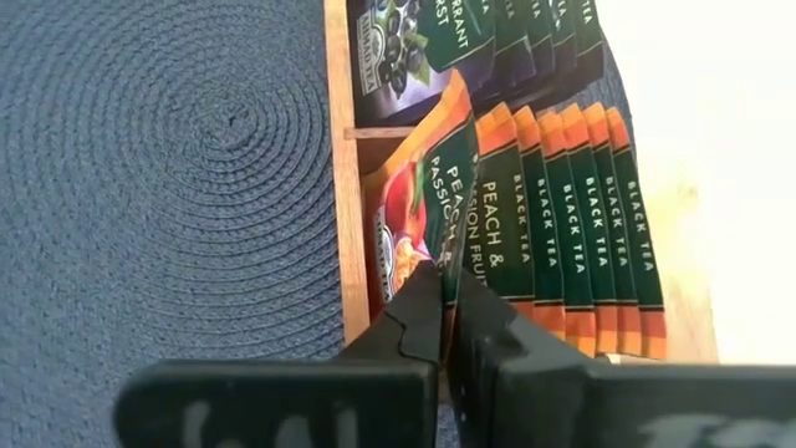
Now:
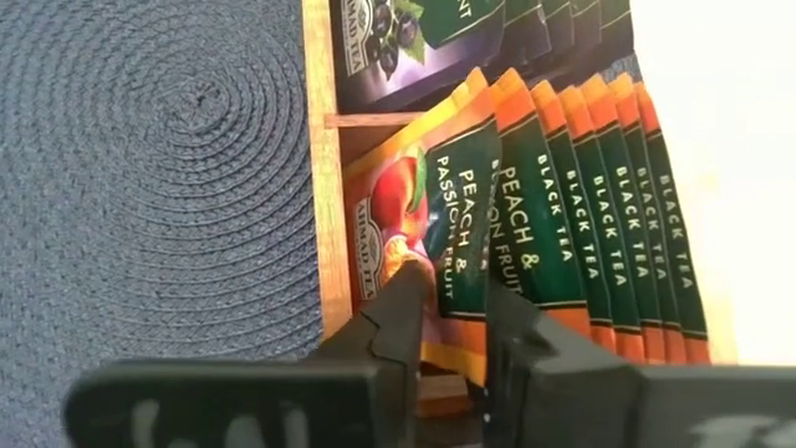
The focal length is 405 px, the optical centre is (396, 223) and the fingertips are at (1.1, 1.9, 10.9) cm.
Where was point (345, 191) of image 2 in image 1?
[363, 197]
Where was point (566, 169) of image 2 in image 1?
[537, 178]
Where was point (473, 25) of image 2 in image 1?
[469, 54]
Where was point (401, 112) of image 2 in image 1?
[409, 126]
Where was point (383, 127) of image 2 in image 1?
[395, 139]
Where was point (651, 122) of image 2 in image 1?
[619, 140]
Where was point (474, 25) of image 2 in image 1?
[470, 54]
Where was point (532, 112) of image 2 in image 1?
[513, 134]
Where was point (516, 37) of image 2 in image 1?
[505, 65]
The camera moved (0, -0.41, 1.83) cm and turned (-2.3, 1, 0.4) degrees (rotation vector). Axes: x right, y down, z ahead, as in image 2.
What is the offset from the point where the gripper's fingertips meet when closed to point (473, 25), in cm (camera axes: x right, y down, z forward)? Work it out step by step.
Match in image 1: (469, 54)
Lens distortion: small
With the camera's turn undone = (469, 54) rotated by (2.3, -1, -0.4) degrees = (462, 35)
Disparity in x = 462 - 473 = -11 px
Pixels from centre = 462 - 396 = 66 px
Depth = (focal length × move right - pixels from centre × move ahead) / disparity = (405 × 0 - 66 × 1.83) / (-11) = (0 - 120.78) / (-11) = -120.78 / (-11) = 11.0 cm
Right of the camera = (x - centre x) × depth / focal length = (473 - 396) × 11.0 / 405 = 2.1 cm
Down from the camera = (y - centre y) × depth / focal length = (25 - 223) × 11.0 / 405 = -5.4 cm
Offset = (right, down, depth) - fingertips = (2.1, -5.4, 11.0) - (1.1, 1.9, 10.9) = (1.0, -7.3, 0.1) cm
Between the fingers? no
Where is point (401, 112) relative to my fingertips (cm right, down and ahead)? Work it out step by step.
Match in image 1: (409, 126)
Lens distortion: small
With the camera's turn undone = (409, 126) rotated by (2.3, -1, -0.4) degrees = (401, 109)
Disparity in y = 109 - 112 = -3 px, too small to triangulate
Depth by eye ≈ 12.1 cm
Right of the camera = (x - centre x) × depth / focal length = (401 - 396) × 12.1 / 405 = 0.1 cm
Down from the camera = (y - centre y) × depth / focal length = (112 - 223) × 12.1 / 405 = -3.3 cm
Offset = (right, down, depth) - fingertips = (0.1, -3.3, 12.1) - (1.1, 1.9, 10.9) = (-1.0, -5.2, 1.2) cm
Between the fingers? no
